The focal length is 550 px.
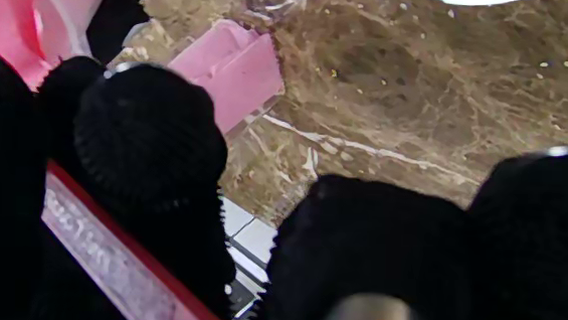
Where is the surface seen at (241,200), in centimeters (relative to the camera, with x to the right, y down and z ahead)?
(-4.5, 4.1, 57.3)

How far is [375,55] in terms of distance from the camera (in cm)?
31.6

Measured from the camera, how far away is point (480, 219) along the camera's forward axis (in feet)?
0.26

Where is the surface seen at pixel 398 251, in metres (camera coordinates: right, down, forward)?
(0.012, 0.010, 0.066)

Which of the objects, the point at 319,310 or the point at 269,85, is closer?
the point at 319,310

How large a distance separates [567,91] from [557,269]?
0.22 m

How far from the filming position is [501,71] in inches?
10.97

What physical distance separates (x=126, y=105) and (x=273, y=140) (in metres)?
0.36

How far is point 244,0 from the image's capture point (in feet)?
1.12

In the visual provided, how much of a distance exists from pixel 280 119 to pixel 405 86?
116 millimetres

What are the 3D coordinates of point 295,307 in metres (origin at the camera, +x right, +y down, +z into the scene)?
(0.001, 0.016, 0.063)

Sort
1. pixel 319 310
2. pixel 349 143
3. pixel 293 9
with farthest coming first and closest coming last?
pixel 349 143 > pixel 293 9 > pixel 319 310

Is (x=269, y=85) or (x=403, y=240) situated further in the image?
(x=269, y=85)

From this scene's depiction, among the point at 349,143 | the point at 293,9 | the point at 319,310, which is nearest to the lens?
the point at 319,310

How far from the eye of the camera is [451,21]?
27.3 cm

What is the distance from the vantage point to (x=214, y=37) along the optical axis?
1.216 ft

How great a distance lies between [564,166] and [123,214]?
0.06 m

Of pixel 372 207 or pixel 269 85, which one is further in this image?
pixel 269 85

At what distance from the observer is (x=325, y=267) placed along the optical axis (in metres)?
0.07

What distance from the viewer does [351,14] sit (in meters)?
0.30

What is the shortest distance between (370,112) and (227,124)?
0.298 feet

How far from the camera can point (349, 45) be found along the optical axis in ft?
1.05
